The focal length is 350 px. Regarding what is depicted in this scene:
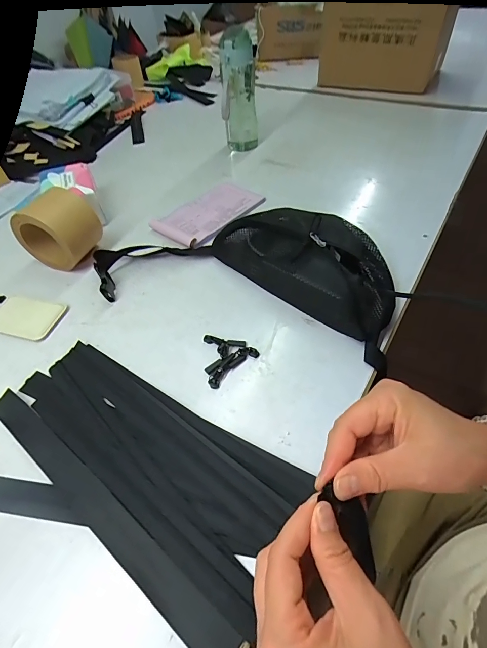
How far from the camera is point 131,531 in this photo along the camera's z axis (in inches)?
12.44

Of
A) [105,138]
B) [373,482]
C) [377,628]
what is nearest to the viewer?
[377,628]

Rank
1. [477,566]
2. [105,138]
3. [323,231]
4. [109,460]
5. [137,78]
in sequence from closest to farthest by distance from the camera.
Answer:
1. [477,566]
2. [109,460]
3. [323,231]
4. [105,138]
5. [137,78]

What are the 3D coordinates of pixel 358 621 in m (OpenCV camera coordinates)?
(0.058, 0.152, 0.177)

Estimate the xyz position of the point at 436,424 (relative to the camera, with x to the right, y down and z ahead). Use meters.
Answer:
(0.128, 0.067, 0.231)

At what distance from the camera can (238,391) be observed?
40.5cm

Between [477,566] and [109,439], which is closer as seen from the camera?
[477,566]

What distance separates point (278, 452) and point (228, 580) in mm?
115

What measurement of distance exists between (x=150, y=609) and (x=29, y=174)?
2.775 ft

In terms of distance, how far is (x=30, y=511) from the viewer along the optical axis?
1.105ft

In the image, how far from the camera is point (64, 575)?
300mm

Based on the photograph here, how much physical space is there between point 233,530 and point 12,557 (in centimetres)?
19.9

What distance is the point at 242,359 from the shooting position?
0.431 meters

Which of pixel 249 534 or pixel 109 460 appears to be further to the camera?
pixel 109 460

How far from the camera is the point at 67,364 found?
17.22 inches

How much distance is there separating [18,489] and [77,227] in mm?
352

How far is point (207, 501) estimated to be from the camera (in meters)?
0.329

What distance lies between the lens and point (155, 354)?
45.0 cm

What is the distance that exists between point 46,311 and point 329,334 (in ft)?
1.303

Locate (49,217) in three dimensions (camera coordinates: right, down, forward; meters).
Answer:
(-0.273, -0.150, 0.491)

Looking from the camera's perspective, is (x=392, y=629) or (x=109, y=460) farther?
(x=109, y=460)

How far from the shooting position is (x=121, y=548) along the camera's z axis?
30.7 cm

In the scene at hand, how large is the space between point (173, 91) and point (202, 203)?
0.607 m
